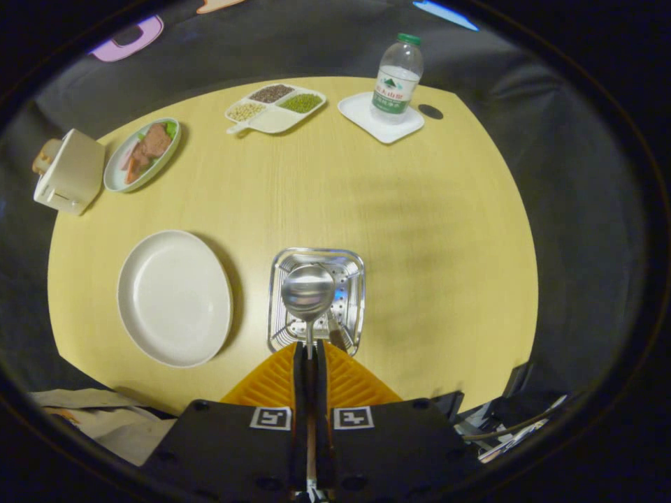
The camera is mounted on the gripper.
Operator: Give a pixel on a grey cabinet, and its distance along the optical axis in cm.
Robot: I don't see a grey cabinet.
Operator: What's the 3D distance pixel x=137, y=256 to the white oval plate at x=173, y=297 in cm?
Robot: Straight line: 9.6 cm.
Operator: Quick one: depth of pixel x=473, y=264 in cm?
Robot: Maybe 28.7 cm.
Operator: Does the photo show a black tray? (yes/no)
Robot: no
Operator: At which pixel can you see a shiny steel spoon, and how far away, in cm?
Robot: x=308, y=292, 14.7 cm
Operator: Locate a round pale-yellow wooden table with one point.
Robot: x=420, y=230
